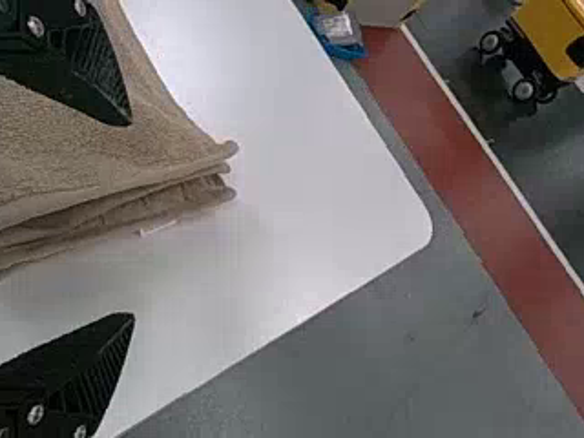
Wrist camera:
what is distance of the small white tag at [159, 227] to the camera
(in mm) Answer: 261mm
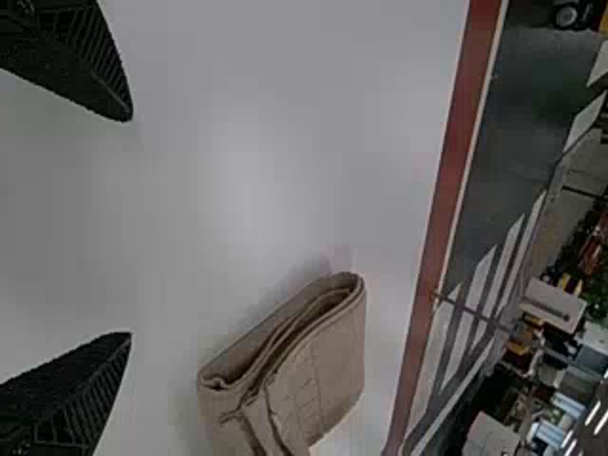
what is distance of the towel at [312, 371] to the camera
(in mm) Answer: 420mm
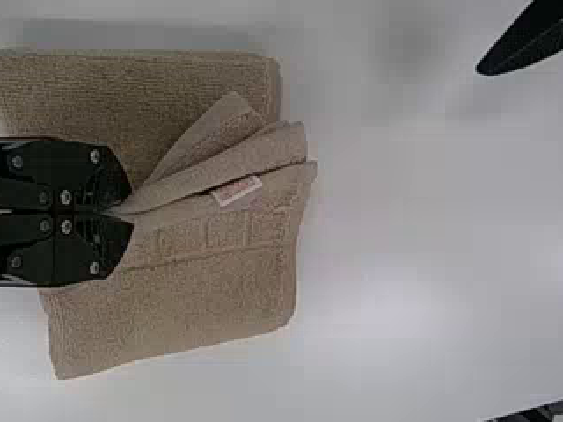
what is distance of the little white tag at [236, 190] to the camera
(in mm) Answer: 234mm
